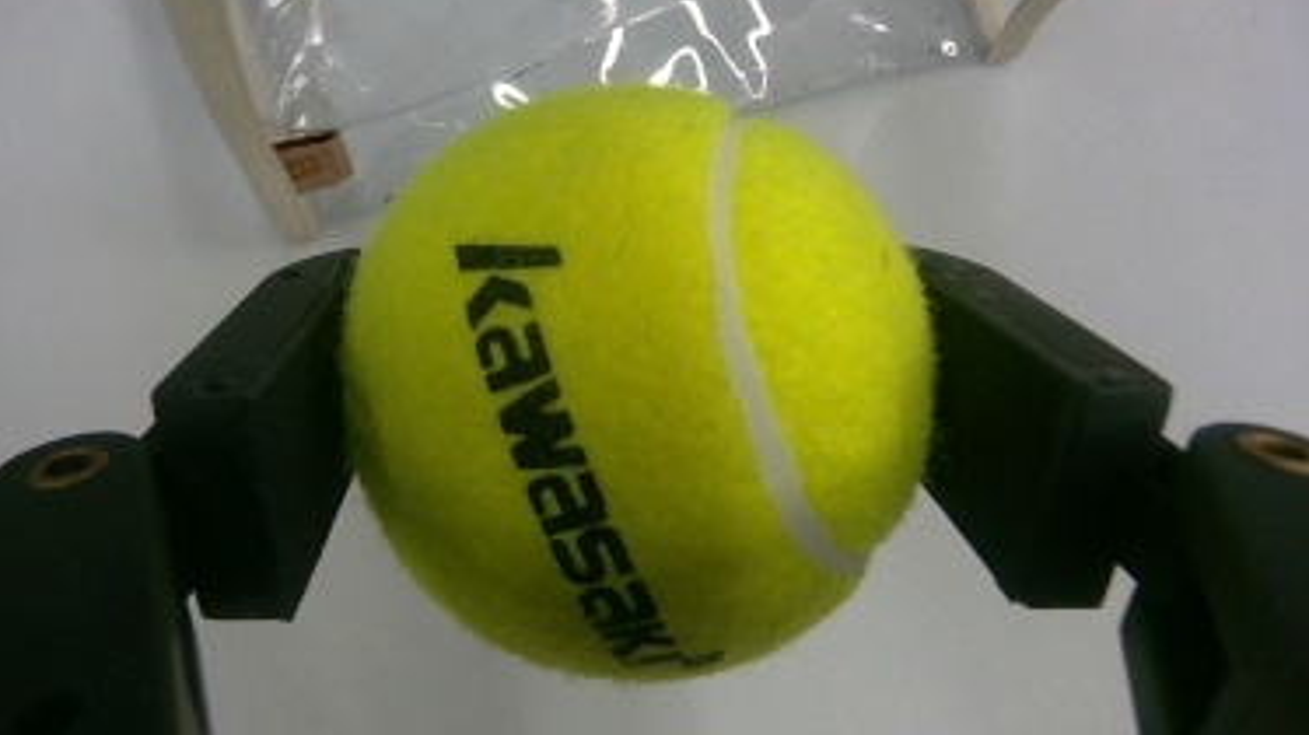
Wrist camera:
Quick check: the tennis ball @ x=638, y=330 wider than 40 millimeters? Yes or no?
Yes.
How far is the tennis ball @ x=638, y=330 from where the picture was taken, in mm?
68
